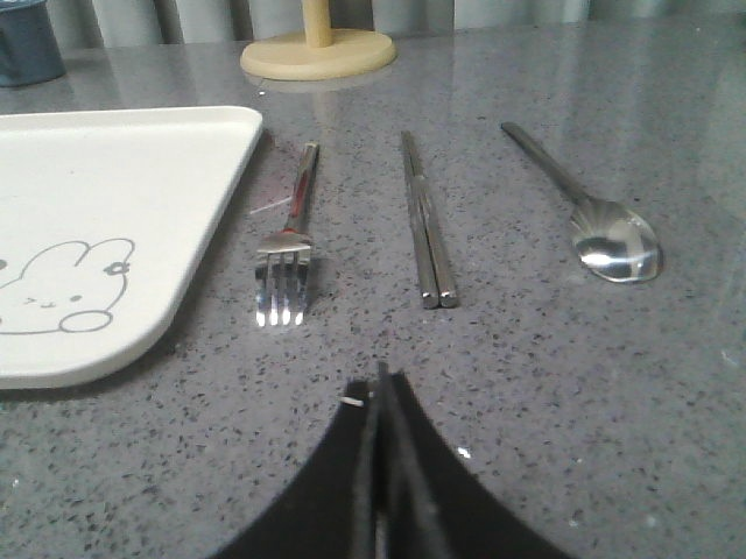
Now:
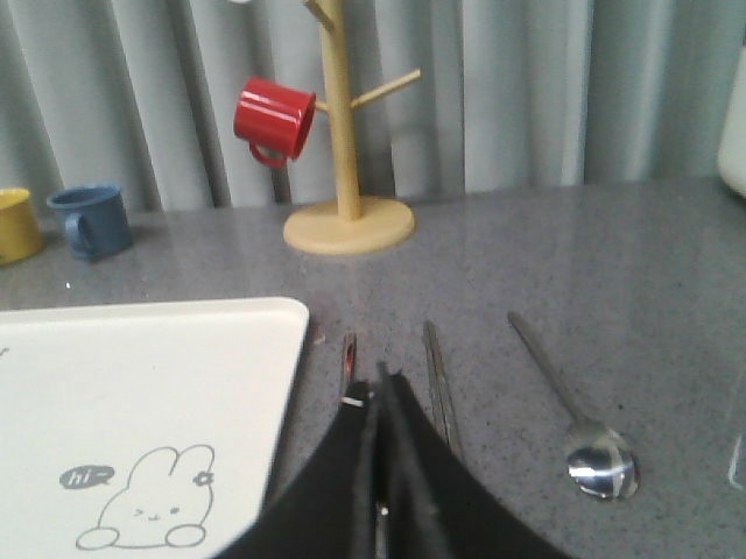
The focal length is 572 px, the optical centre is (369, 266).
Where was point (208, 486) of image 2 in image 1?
[121, 275]
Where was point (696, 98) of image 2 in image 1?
out of view
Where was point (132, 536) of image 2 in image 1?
[18, 322]
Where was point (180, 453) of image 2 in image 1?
[91, 246]
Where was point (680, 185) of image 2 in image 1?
[697, 21]
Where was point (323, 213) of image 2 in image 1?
[288, 42]
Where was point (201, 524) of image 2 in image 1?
[107, 310]
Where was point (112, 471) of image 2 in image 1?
[4, 263]
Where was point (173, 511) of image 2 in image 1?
[73, 299]
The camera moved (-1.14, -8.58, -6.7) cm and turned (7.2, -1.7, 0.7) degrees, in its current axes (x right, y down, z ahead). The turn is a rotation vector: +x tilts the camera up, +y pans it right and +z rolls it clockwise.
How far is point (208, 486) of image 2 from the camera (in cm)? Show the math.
Match in image 1: (121, 275)
Lens distortion: small
Without the rotation = (121, 275) rotated by (-7.2, 1.7, -0.7) degrees = (139, 350)
Disparity in y = 350 - 486 = -136 px
Pixels from centre = 350 - 266 = 84 px
Depth = (focal length * move down - pixels from centre * move ahead) / disparity = (572 * (-8.58) - 84 * (-6.7)) / (-136) = (-4907.76 - (-562.8)) / (-136) = -4344.96 / (-136) = 31.9 cm
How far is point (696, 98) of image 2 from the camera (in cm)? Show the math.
Match in image 1: out of view, so can't triangulate
Depth: about 68.7 cm
